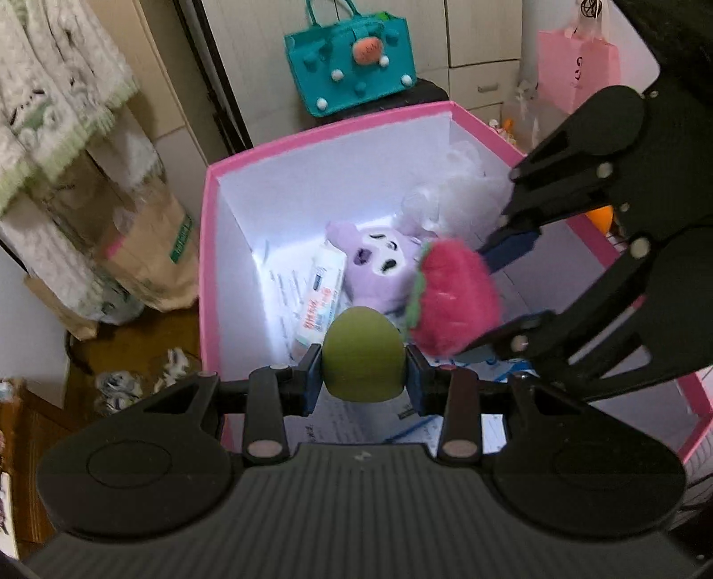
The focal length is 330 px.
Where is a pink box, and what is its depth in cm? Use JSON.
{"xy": [312, 133], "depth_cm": 23.2}
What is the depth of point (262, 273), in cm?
29.1
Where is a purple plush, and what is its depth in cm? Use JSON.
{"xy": [379, 266], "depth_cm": 23.5}
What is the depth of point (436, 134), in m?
0.256
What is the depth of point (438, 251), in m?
0.162
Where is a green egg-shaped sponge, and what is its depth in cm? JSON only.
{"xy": [362, 354], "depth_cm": 14.0}
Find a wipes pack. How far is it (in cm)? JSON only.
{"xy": [318, 295], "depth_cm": 22.1}
